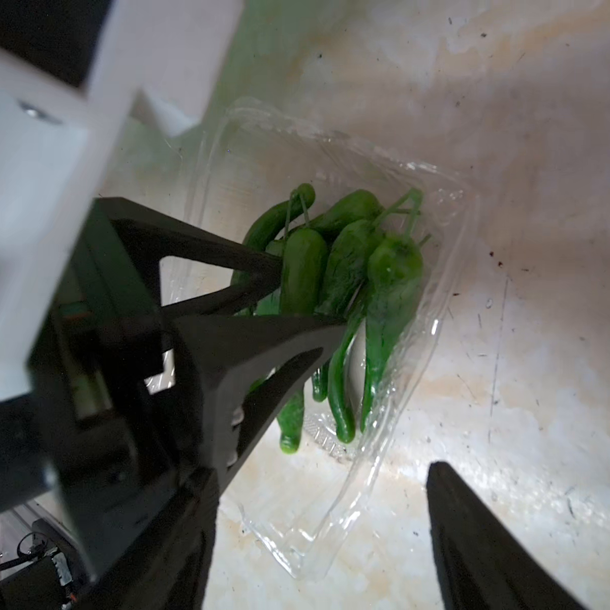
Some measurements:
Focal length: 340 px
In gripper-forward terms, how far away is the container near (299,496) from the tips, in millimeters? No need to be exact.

Close to 83 millimetres.

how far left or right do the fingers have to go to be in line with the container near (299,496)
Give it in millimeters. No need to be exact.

Just about 12 millimetres left.

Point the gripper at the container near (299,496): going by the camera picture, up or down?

That's a move down.

